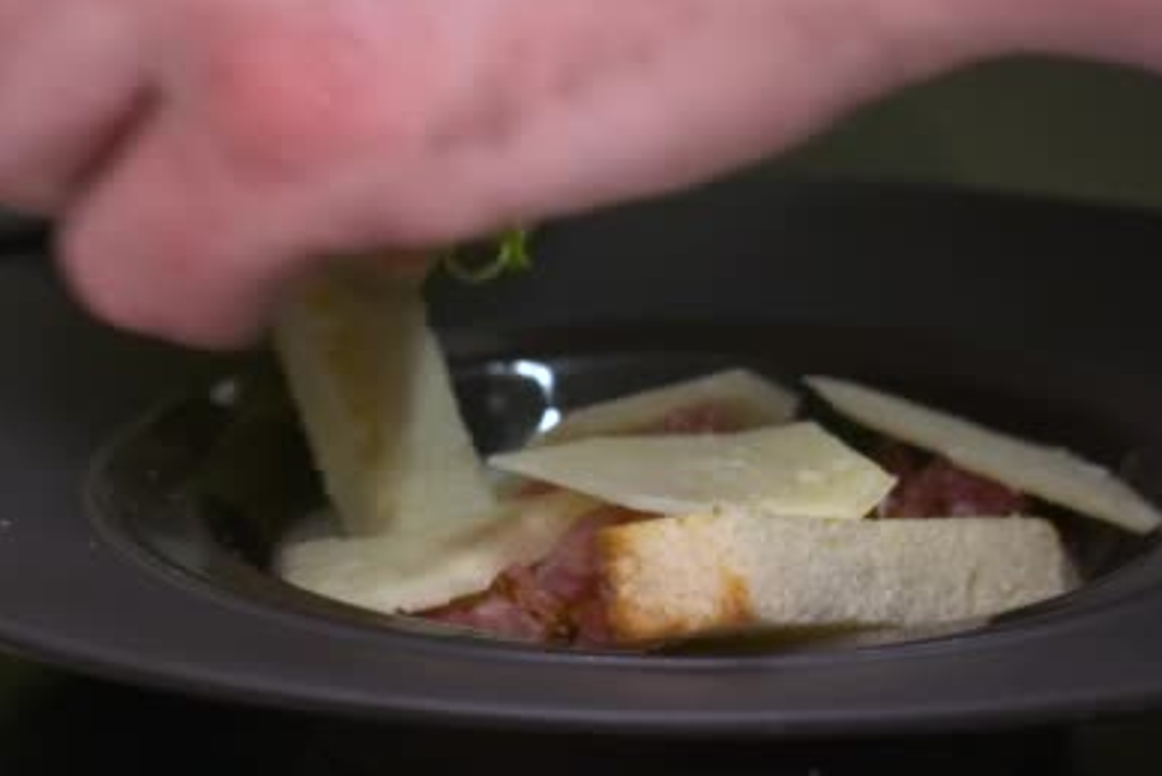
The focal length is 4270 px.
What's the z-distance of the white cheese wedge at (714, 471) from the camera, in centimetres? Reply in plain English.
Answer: Approximately 58.2 cm.
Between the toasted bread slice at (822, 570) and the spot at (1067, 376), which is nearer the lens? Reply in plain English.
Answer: The toasted bread slice at (822, 570) is closer to the camera.
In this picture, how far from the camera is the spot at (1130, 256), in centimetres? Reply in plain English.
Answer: The camera is 67.7 cm from the spot at (1130, 256).
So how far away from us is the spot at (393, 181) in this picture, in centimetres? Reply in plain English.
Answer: About 48.4 cm.
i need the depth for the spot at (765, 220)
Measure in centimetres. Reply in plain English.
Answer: Depth: 70.3 cm.
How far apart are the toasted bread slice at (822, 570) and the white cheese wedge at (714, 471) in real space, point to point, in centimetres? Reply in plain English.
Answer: That's roughly 3.5 cm.
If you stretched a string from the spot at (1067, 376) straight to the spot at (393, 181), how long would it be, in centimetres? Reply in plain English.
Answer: Straight line: 19.1 cm.
